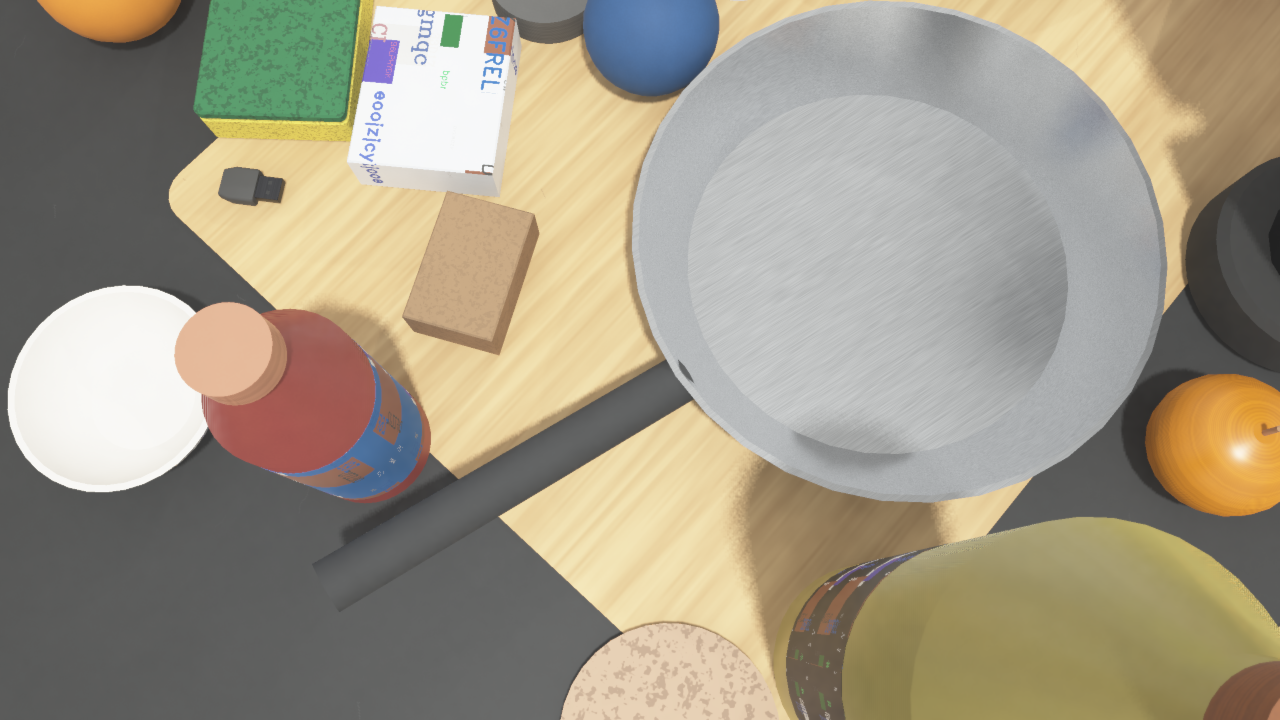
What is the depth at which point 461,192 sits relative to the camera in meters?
0.50

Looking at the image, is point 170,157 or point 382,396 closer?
point 382,396

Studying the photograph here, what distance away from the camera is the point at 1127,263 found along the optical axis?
45.6 centimetres

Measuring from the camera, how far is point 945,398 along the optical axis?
46.8cm

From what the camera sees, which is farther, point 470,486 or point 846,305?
point 846,305

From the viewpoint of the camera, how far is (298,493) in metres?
0.46

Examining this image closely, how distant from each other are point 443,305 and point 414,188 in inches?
3.04

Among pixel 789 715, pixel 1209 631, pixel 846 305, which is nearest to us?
pixel 1209 631

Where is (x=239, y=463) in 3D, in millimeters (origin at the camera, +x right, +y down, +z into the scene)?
(-189, 49, 466)

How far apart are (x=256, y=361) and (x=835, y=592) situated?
8.44 inches

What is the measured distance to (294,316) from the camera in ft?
1.14

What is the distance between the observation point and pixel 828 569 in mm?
452

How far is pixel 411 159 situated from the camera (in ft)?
1.55

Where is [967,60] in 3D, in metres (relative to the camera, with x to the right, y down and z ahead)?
(0.160, -0.147, 0.485)

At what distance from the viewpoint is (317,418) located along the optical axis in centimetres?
33.7

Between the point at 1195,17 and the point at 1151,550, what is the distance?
0.42 metres

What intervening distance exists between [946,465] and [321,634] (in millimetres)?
291
